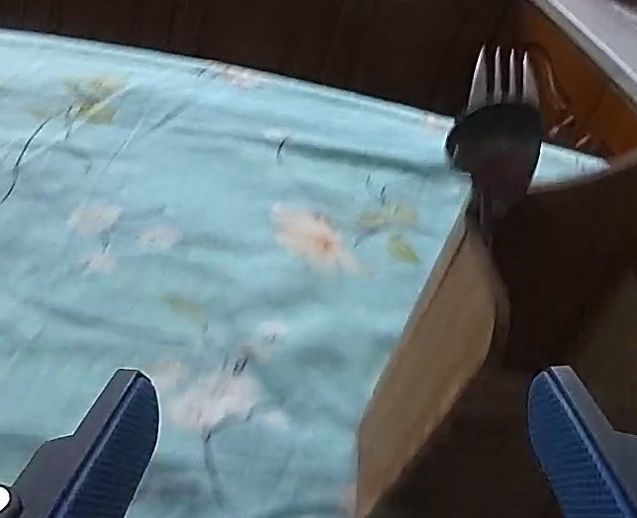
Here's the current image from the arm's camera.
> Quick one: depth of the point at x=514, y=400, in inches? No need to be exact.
7 in
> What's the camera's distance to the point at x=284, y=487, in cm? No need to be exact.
25 cm
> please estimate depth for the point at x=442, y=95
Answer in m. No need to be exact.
1.21 m
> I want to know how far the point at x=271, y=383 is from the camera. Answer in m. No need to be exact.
0.29 m
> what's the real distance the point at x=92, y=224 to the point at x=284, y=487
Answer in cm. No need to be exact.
17 cm
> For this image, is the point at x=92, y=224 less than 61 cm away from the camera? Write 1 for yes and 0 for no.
1
